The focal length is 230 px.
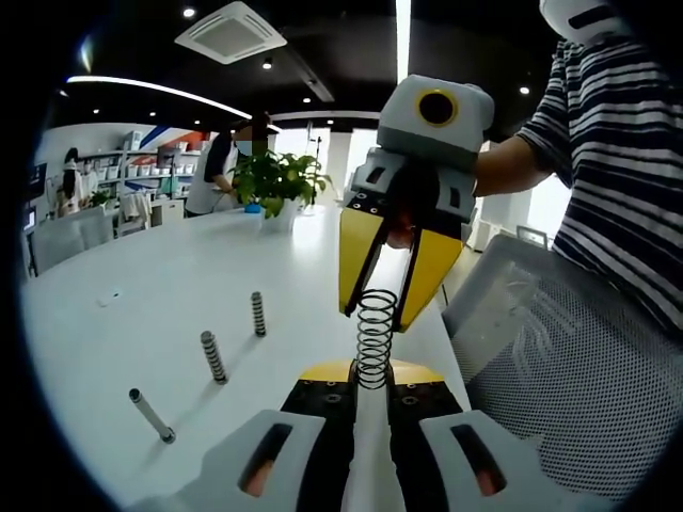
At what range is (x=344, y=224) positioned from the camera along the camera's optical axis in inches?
4.06

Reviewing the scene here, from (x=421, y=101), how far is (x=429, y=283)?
4.83 inches

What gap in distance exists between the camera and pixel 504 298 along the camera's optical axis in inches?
10.74

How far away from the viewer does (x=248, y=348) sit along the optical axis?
22.9 cm

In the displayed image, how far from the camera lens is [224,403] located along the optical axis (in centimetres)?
14.8

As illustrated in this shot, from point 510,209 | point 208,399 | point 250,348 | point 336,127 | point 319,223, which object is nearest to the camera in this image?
point 208,399

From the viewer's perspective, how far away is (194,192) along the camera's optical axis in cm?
116.0

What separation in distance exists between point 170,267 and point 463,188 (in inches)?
22.74

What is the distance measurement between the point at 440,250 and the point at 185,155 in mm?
5405

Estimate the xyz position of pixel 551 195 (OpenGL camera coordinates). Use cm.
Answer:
(281.6, 99.1, -237.9)

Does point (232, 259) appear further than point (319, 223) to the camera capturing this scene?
No

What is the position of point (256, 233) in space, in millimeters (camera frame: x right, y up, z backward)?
(-398, 110, -780)

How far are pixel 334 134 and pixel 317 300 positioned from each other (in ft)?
15.933

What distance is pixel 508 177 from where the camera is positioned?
26.8cm

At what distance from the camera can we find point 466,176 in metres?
0.147

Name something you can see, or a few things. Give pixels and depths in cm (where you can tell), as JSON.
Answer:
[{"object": "potted plant", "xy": [276, 182], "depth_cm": 70.6}, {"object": "bare pin", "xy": [153, 415]}, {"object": "spring", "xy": [376, 337]}]

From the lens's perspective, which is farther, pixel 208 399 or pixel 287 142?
pixel 287 142

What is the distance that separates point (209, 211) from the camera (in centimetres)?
123.9
